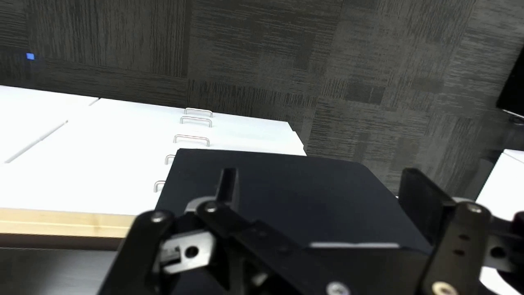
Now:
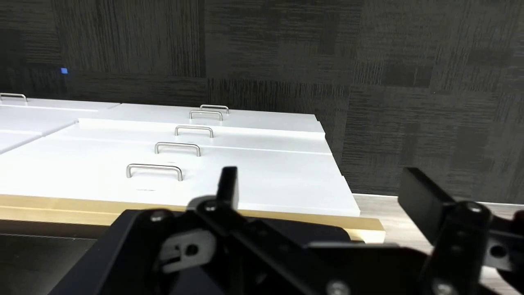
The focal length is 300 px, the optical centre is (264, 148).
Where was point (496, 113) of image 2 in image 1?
[427, 129]
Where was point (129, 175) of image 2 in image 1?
[155, 190]
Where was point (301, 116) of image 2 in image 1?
[279, 124]
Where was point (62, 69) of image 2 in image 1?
[28, 55]
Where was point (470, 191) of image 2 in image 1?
hidden
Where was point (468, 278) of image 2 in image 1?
on the gripper
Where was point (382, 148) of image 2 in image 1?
[338, 152]
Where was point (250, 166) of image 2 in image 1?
hidden
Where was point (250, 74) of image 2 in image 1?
[230, 79]
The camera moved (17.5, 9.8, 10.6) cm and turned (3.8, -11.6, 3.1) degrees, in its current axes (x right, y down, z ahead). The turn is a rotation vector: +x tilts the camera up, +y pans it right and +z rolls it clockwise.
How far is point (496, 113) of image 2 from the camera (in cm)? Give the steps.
In image 1: (427, 129)
Lens distortion: small
Without the rotation = (427, 129) rotated by (-3.8, 11.6, -3.1) degrees = (515, 136)
Disparity in y = 136 - 113 = 23 px
Pixels from centre = 136 - 148 = -12 px
Depth = (focal length * move down - pixels from centre * move ahead) / disparity = (300 * 9.8 - (-12) * 10.6) / 23 = (2940 - (-127.2)) / 23 = 3067.2 / 23 = 133.4 cm
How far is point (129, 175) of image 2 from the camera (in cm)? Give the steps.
In image 1: (155, 190)
Lens distortion: small
Without the rotation = (155, 190) rotated by (-3.8, 11.6, -3.1) degrees = (222, 212)
Disparity in x = 222 - 129 = 93 px
Pixels from centre = 222 - 264 = -42 px
Depth = (focal length * move right - pixels from centre * move ahead) / disparity = (300 * 17.5 - (-42) * 10.6) / 93 = (5250 - (-445.2)) / 93 = 5695.2 / 93 = 61.2 cm
